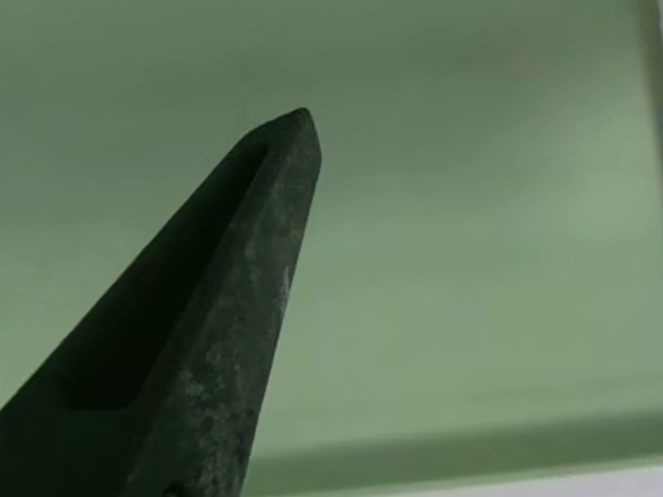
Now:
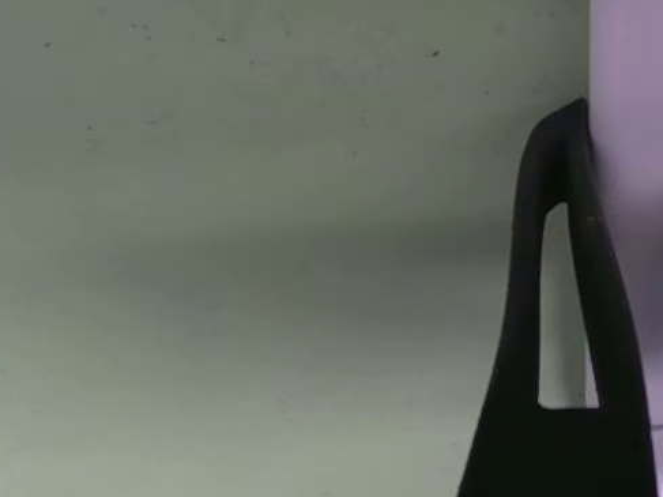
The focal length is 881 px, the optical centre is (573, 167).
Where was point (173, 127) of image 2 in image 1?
[389, 98]
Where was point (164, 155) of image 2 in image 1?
[380, 117]
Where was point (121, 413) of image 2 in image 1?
[328, 308]
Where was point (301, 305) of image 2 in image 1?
[461, 224]
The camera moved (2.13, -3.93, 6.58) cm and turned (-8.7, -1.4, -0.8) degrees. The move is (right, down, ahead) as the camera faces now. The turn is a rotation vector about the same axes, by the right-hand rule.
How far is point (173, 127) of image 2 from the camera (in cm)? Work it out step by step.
Same point in image 1: (389, 98)
Lens distortion: small
Without the rotation = (389, 98) rotated by (8.7, 1.4, 0.8) degrees = (409, -41)
Shift in x = 409 − 173 = 236 px
Pixels from centre = 409 − 573 = -164 px
Depth = (focal length × move right − pixels from centre × move ahead) ÷ shift = (881 × 2.13 − (-164) × 6.58) ÷ 236 = (1876.53 − (-1079.12)) ÷ 236 = 2955.65 ÷ 236 = 12.5 cm
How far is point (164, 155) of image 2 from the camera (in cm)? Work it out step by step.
Same point in image 1: (380, 117)
Lens distortion: small
Without the rotation = (380, 117) rotated by (8.7, 1.4, 0.8) degrees = (400, -21)
Shift in x = 400 − 164 = 236 px
Pixels from centre = 400 − 573 = -173 px
Depth = (focal length × move right − pixels from centre × move ahead) ÷ shift = (881 × 2.13 − (-173) × 6.58) ÷ 236 = (1876.53 − (-1138.34)) ÷ 236 = 3014.87 ÷ 236 = 12.8 cm
